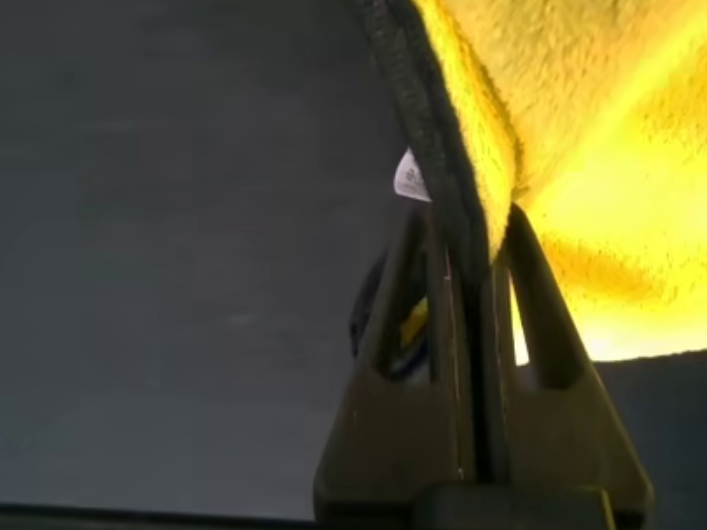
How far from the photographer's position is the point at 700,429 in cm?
17.9

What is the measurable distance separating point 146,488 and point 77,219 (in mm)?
126

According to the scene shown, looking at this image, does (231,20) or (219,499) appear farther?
(219,499)

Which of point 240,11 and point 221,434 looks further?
point 221,434

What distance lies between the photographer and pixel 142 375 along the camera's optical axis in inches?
8.51

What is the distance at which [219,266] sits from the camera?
0.186 m

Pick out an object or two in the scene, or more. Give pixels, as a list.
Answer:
- yellow towel (679, 156)

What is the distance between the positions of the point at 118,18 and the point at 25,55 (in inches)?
1.22

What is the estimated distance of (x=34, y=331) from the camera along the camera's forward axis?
0.215 metres

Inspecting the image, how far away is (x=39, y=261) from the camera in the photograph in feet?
0.650

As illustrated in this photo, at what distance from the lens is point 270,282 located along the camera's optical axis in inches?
7.25

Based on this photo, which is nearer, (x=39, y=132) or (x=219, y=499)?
(x=39, y=132)

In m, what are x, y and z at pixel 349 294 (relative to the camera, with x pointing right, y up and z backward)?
(-0.001, -0.009, -0.181)

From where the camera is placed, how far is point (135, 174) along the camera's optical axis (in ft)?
0.572

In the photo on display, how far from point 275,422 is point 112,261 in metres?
0.081

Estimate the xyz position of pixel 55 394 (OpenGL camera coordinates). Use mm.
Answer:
(-114, -50, -228)

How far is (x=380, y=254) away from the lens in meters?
0.172
